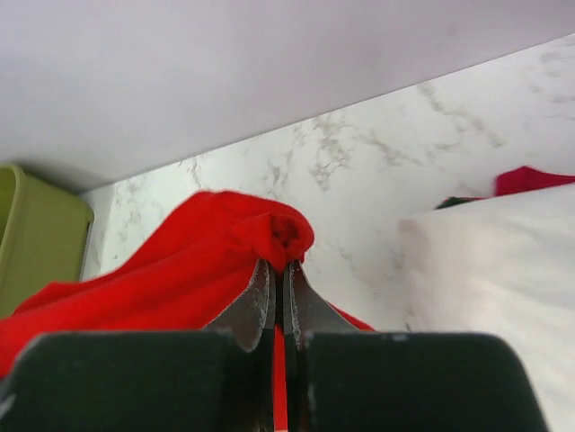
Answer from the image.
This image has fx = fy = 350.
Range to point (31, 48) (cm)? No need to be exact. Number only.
42
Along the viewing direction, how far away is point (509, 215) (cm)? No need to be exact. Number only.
29
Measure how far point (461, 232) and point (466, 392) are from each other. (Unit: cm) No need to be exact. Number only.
31
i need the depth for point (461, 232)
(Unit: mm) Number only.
309
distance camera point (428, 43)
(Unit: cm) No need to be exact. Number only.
45
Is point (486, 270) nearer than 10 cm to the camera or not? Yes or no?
No.
